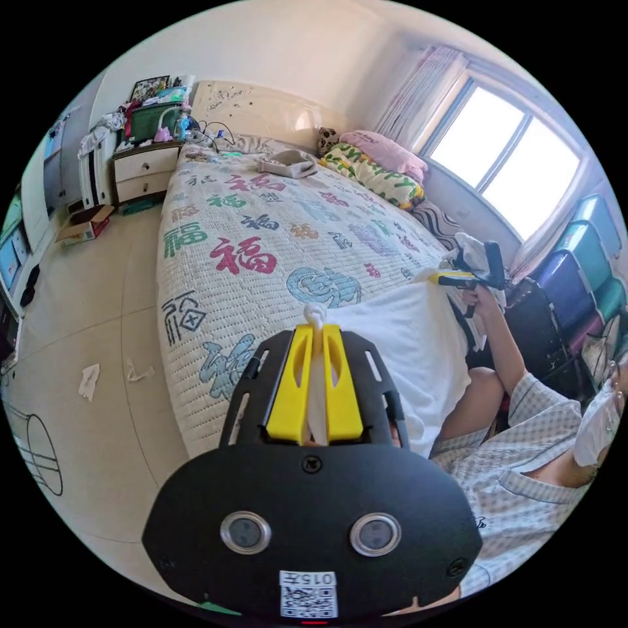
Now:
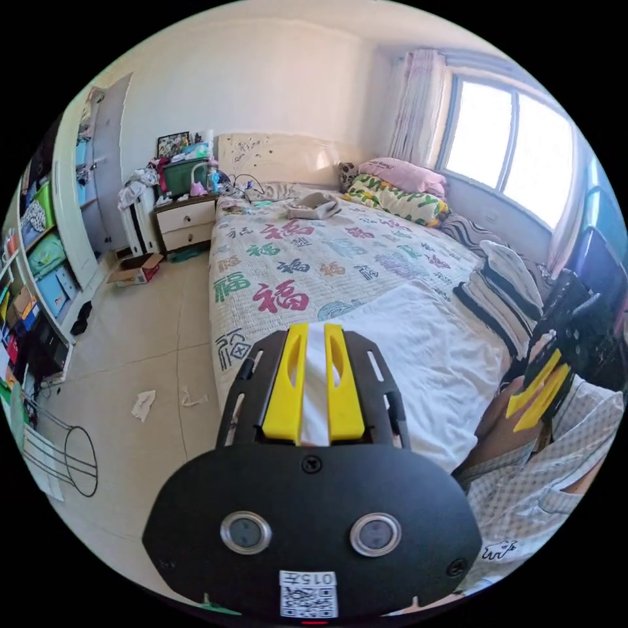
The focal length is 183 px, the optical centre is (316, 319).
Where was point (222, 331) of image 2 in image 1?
[170, 294]
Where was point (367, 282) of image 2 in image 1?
[341, 251]
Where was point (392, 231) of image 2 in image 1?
[366, 204]
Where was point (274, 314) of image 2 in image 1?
[235, 275]
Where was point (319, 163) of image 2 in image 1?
[299, 124]
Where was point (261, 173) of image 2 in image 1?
[236, 123]
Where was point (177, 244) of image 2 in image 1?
[131, 195]
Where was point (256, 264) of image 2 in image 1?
[216, 216]
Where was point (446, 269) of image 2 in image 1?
[416, 252]
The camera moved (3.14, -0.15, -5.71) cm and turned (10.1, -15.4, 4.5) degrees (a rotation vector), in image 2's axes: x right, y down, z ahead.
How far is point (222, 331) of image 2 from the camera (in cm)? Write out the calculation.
Same point in image 1: (170, 294)
Lens distortion: too large to triangulate
Depth ≈ 36.0 cm
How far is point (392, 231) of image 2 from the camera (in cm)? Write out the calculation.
Same point in image 1: (366, 204)
Lens distortion: too large to triangulate
Depth ≈ 93.4 cm
